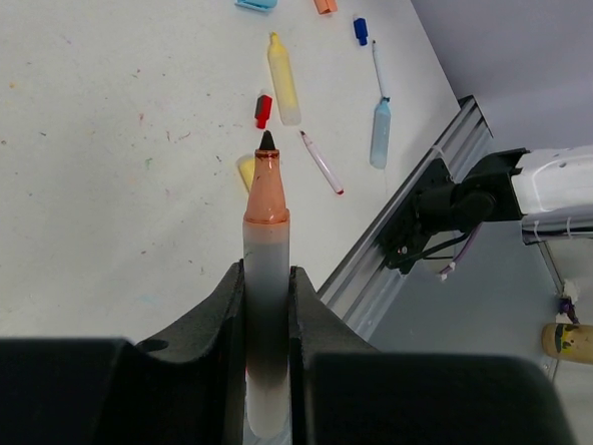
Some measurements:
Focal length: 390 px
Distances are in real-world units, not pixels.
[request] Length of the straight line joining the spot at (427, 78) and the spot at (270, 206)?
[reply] About 60.8 cm, straight-line.
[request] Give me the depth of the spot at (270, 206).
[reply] The spot at (270, 206) sits about 11.3 cm away.
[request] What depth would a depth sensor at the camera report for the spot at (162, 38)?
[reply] 35.7 cm or so.
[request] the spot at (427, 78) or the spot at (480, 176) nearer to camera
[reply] Pretty sure it's the spot at (480, 176).
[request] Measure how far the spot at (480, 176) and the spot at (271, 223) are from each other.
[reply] Best guess: 40.8 cm.
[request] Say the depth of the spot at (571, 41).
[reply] I'd estimate 57.9 cm.
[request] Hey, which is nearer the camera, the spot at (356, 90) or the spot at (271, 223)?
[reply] The spot at (271, 223), by the look of it.
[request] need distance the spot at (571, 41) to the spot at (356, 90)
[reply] Somewhere around 34.1 cm.
